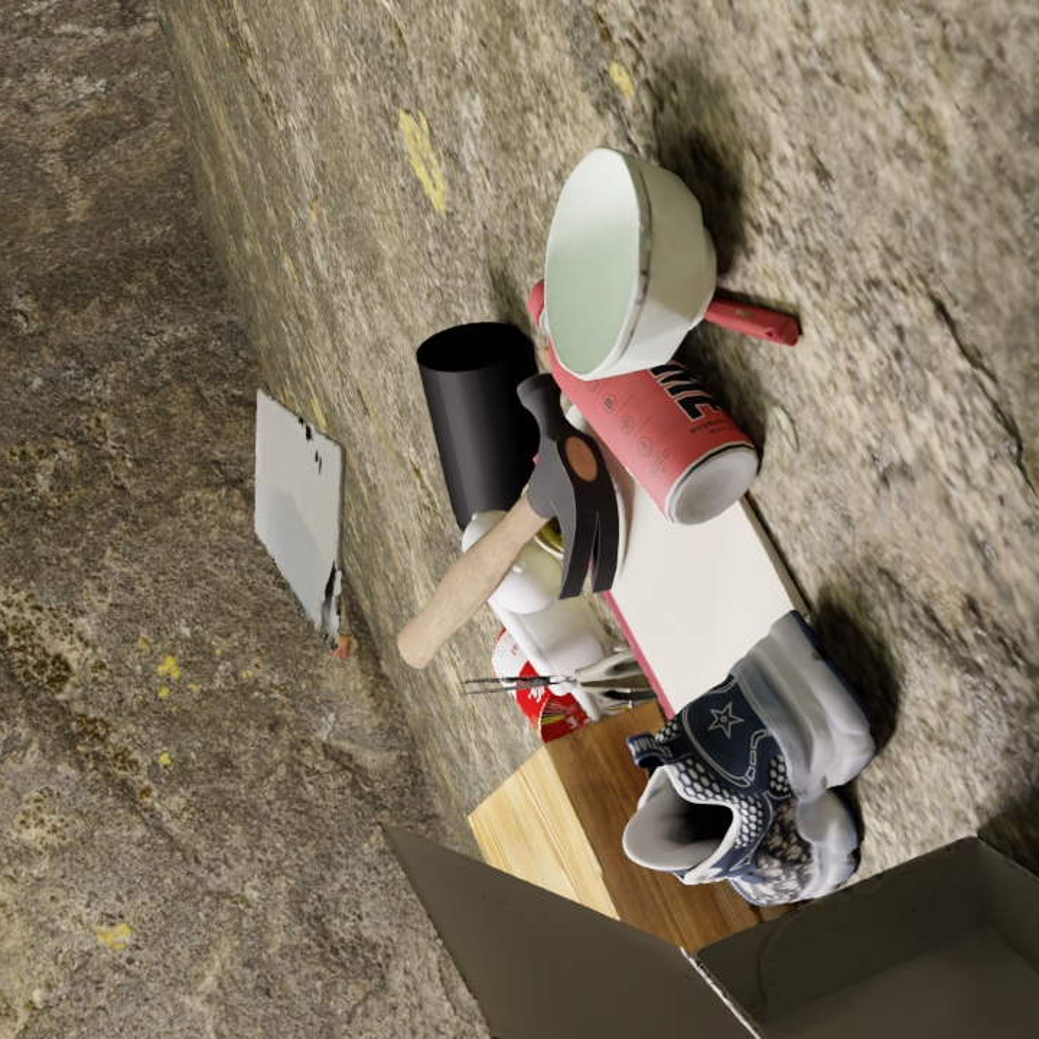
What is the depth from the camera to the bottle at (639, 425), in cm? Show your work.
Opposite edges: (551, 348), (697, 524)
Actual size across the line of sight ~ 13.0 cm
Apparent size = sqrt((697 - 551)**2 + (524 - 348)**2) = 229 px
Focal length ~ 1320 px
Depth = focal length * actual size / apparent size = 1320 * 13.0 / 229 = 74.9 cm
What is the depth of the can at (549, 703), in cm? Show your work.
Opposite edges: (494, 643), (594, 720)
Actual size across the line of sight ~ 11.1 cm
Apparent size = sqrt((594 - 494)**2 + (720 - 643)**2) = 126 px
Depth = focal length * actual size / apparent size = 1320 * 11.1 / 126 = 116.3 cm
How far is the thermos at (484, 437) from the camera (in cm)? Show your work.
Opposite edges: (464, 324), (507, 510)
Actual size across the line of sight ~ 15.9 cm
Apparent size = sqrt((507 - 464)**2 + (510 - 324)**2) = 191 px
Depth = focal length * actual size / apparent size = 1320 * 15.9 / 191 = 109.9 cm
